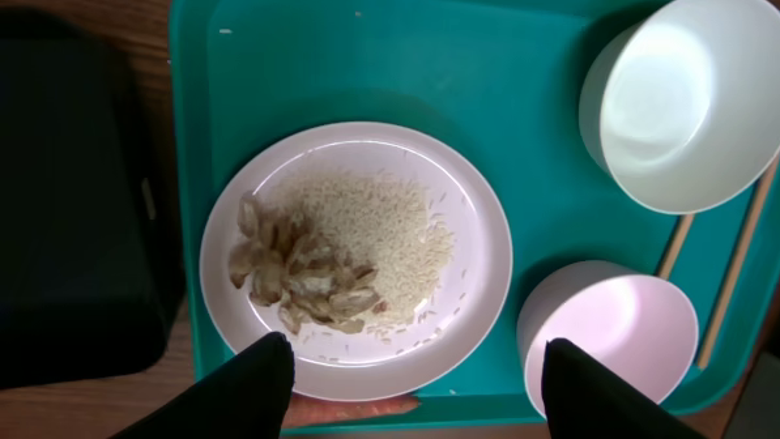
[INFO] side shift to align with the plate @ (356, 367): left: 4.3 centimeters
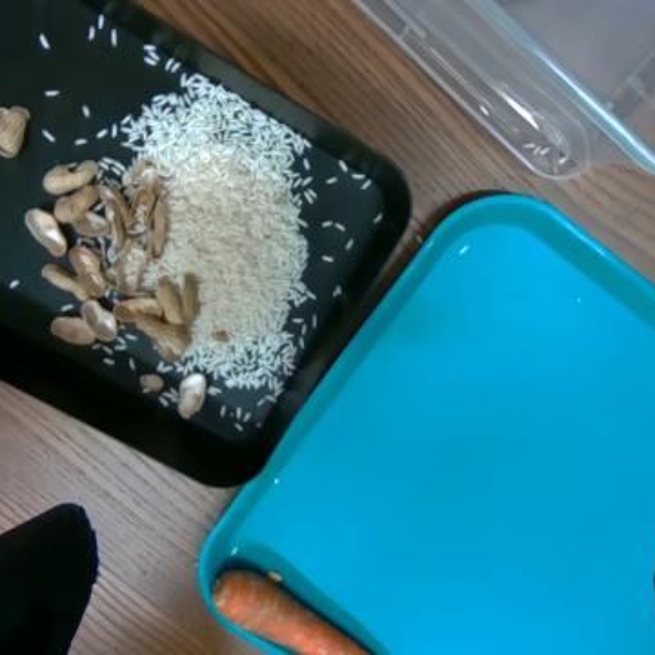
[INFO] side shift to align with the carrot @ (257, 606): left: 6.8 centimeters
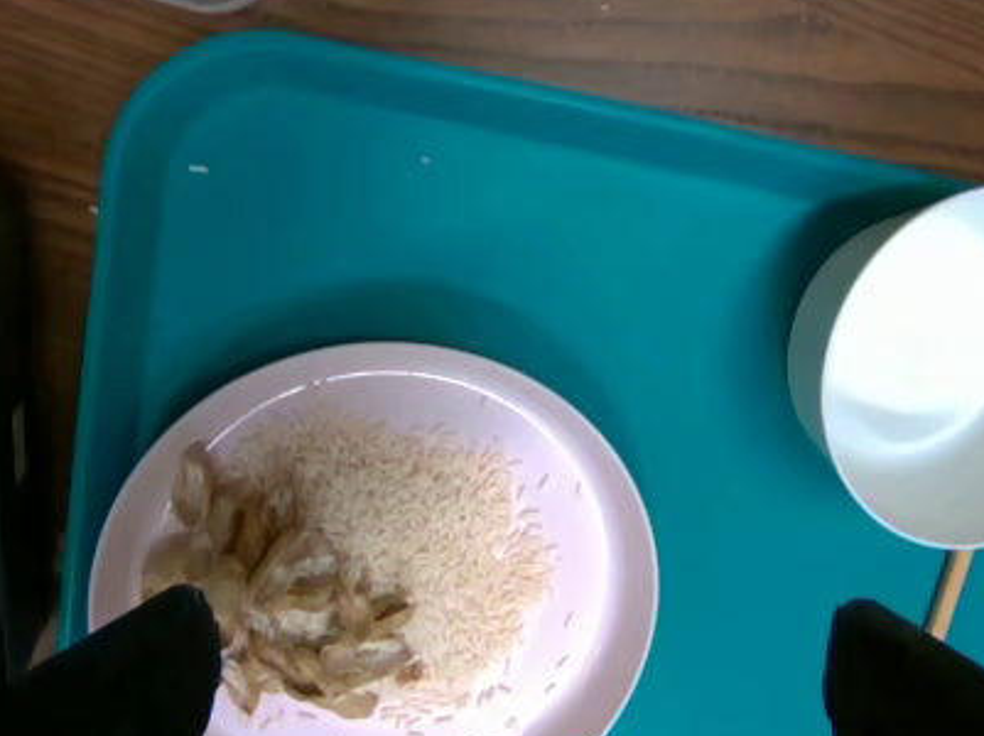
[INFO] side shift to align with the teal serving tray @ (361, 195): left: 5.2 centimeters
